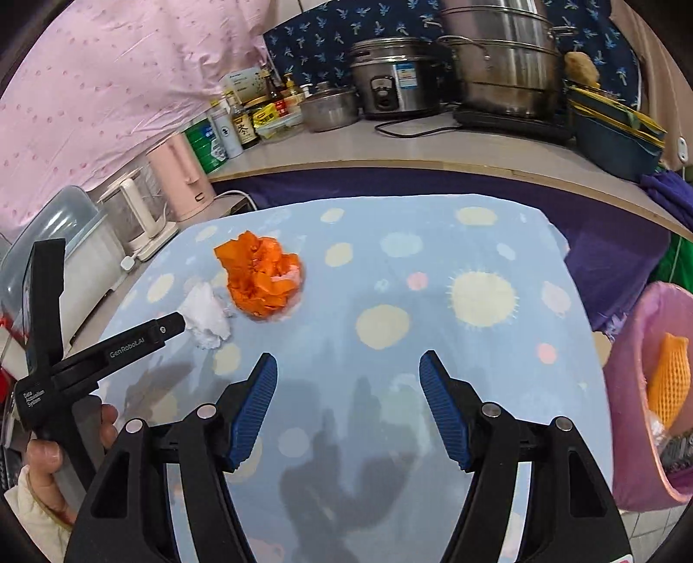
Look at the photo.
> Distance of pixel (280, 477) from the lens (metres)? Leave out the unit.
0.152
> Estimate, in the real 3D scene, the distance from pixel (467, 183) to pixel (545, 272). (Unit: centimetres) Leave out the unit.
21.3
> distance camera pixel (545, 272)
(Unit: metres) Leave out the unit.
0.224
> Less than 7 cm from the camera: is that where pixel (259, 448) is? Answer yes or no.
no
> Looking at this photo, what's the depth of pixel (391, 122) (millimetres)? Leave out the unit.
605
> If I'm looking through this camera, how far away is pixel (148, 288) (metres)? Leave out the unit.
0.369
